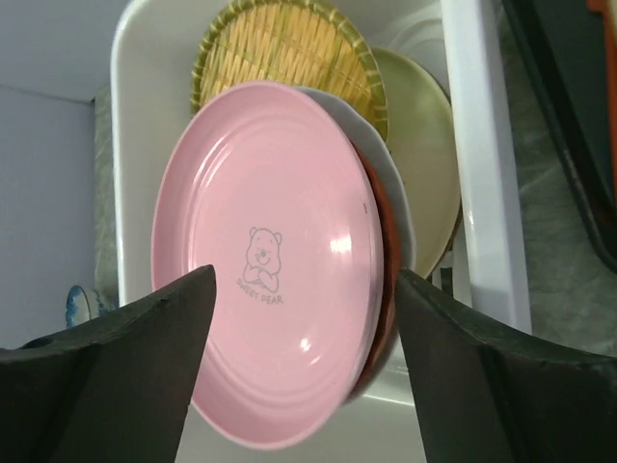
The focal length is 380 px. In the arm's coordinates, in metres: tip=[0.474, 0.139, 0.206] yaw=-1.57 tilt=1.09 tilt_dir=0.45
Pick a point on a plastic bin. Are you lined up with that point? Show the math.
Plastic bin: pixel (159, 33)
Where the gripper would land if it went straight down: (357, 272)
Gap right in the picture: about -0.176 m
Gap up in the picture: about 0.178 m
Picture right, in the arm's axes = (cos(yaw), sin(yaw)) = (cos(-1.57), sin(-1.57)) = (0.001, -1.000)
Picture up, in the arm's axes = (-sin(yaw), cos(yaw)) = (1.000, 0.001)
Move = gap right * picture right + gap up * picture up = -0.176 * (0.001, -1.000) + 0.178 * (1.000, 0.001) = (0.178, 0.176) m
New position = tip + move = (0.474, 0.139) + (0.178, 0.176) = (0.652, 0.315) m
Distance to move = sqrt(0.178^2 + 0.176^2) = 0.250 m
Lined up (within 0.02 m)? 0.250 >= 0.02, so no
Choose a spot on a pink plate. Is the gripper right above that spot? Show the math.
Pink plate: pixel (266, 200)
Where the gripper would land if it went straight down: (357, 272)
Gap right in the picture: about -0.070 m
Gap up in the picture: about 0.040 m
Picture right, in the arm's axes = (cos(yaw), sin(yaw)) = (cos(-1.57), sin(-1.57)) = (0.001, -1.000)
Picture up, in the arm's axes = (-sin(yaw), cos(yaw)) = (1.000, 0.001)
Move = gap right * picture right + gap up * picture up = -0.070 * (0.001, -1.000) + 0.040 * (1.000, 0.001) = (0.040, 0.070) m
New position = tip + move = (0.474, 0.139) + (0.040, 0.070) = (0.514, 0.209) m
Distance to move = sqrt(0.040^2 + 0.070^2) = 0.081 m
Lined up (within 0.02 m)? 0.081 >= 0.02, so no
